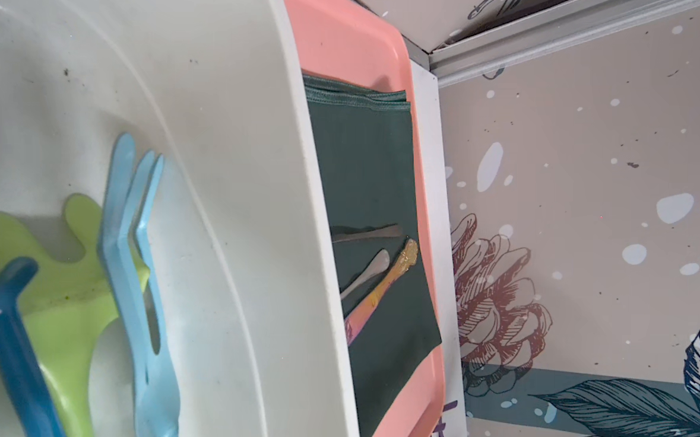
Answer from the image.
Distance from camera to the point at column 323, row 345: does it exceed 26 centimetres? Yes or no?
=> No.
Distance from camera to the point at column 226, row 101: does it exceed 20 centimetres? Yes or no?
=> No.
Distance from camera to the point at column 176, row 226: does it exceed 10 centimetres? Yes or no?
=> Yes.
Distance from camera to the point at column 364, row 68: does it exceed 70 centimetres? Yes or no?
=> No.
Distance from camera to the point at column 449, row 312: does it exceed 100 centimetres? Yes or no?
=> No.
